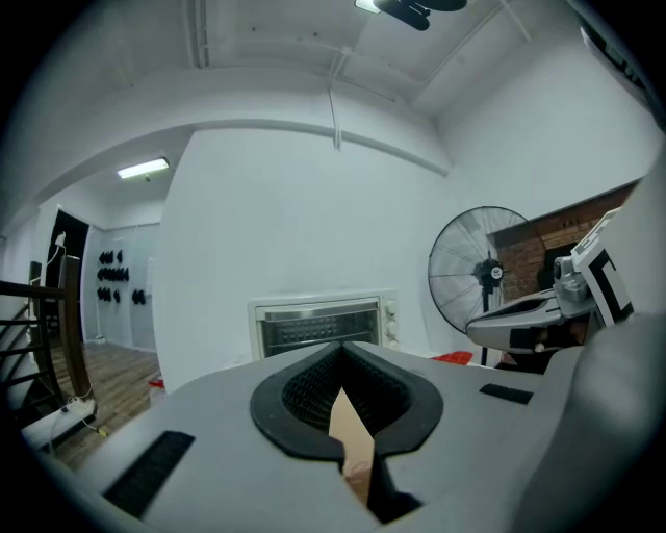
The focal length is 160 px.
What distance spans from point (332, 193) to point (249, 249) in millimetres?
553

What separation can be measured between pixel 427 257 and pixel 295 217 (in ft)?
2.99

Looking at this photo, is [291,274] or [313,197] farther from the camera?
[313,197]

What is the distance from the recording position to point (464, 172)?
4.179ft

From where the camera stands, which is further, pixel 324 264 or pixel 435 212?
pixel 435 212

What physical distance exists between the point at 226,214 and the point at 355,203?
2.335ft

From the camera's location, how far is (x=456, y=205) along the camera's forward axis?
130.7 cm

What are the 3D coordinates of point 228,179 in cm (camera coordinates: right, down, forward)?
(-58.4, -46.9, 69.3)

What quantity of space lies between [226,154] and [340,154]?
730 mm

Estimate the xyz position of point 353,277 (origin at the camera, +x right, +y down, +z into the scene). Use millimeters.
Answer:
(90, 61, 823)

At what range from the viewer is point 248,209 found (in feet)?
2.32

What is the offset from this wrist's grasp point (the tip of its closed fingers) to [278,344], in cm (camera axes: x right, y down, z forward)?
(-15.9, 15.0, 26.2)

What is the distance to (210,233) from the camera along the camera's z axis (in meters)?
0.63

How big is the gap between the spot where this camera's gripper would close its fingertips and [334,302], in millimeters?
291

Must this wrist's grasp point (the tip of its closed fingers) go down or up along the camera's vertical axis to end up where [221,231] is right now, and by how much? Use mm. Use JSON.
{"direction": "up", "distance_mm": 219}

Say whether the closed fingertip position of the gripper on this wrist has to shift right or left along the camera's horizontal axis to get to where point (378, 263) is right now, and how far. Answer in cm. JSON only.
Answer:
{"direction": "right", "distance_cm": 23.3}

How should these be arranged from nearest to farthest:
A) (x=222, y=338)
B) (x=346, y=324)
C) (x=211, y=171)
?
(x=346, y=324)
(x=222, y=338)
(x=211, y=171)

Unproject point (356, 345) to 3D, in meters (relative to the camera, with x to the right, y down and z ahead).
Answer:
(0.014, 0.055, 0.101)

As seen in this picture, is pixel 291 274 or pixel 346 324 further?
pixel 291 274

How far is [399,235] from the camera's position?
971 mm

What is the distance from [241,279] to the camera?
653mm

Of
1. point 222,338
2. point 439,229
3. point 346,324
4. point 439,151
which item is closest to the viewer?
point 346,324

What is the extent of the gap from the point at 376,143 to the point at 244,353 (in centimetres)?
161.5

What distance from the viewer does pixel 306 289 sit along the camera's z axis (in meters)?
0.74

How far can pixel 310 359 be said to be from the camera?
86 millimetres

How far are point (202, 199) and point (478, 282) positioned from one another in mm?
1609

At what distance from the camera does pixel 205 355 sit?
0.54 metres
